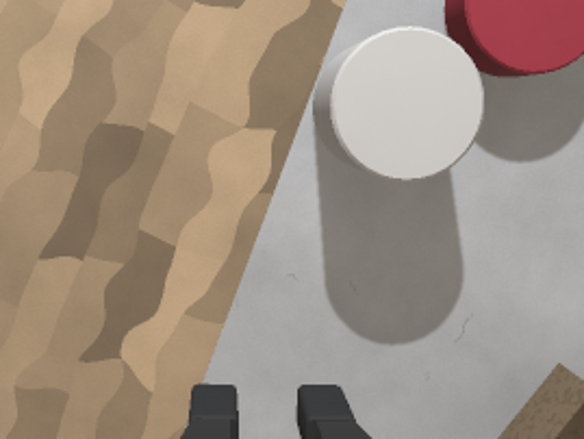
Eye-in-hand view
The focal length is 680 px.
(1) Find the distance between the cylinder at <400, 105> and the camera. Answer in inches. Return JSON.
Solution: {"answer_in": 9.6}
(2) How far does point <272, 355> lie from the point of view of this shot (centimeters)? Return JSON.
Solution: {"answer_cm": 30.4}
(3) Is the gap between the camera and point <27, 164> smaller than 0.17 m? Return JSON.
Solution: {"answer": false}
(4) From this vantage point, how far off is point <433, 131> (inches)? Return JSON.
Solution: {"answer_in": 9.7}
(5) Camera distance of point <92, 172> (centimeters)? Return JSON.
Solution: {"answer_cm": 28.4}
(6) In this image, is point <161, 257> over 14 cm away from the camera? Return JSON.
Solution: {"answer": true}
